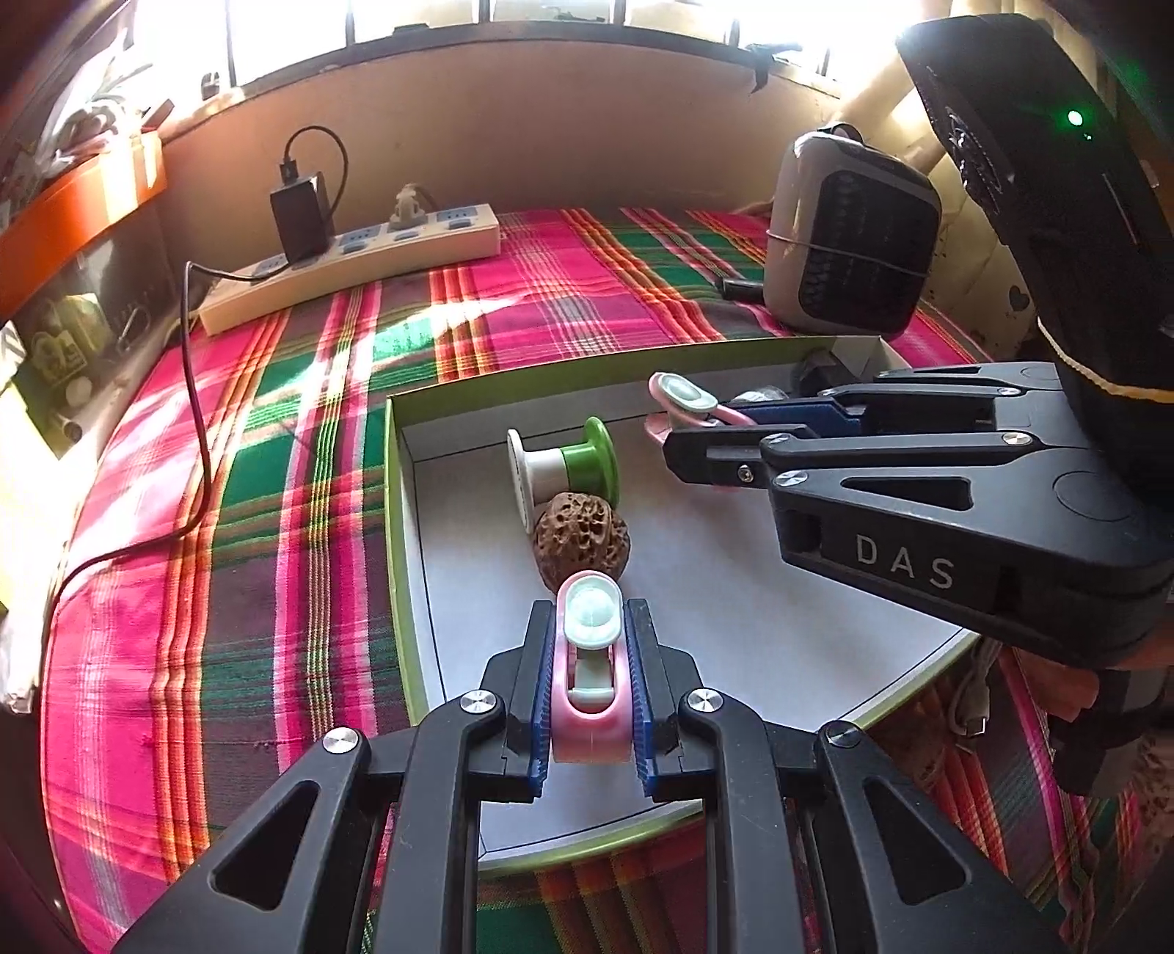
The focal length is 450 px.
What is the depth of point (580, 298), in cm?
25.8
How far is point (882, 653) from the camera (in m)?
0.128
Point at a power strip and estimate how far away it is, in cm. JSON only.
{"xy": [373, 253], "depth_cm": 26.6}
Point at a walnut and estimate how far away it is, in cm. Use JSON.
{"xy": [580, 531], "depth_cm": 12.4}
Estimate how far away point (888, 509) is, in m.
0.065
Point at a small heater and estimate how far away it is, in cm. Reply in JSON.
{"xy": [853, 223], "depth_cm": 18.8}
